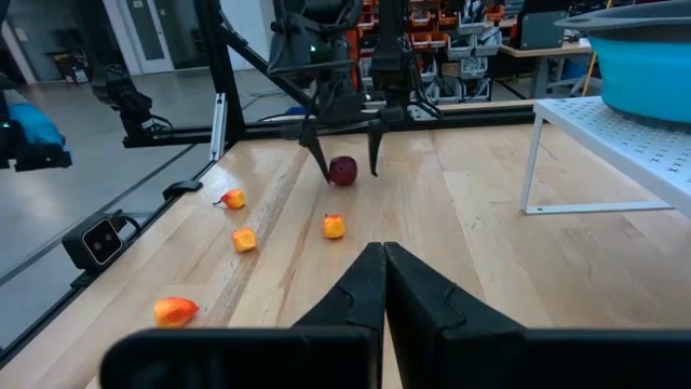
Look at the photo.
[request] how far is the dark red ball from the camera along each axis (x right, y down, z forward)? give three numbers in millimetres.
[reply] (-5, -45, 523)
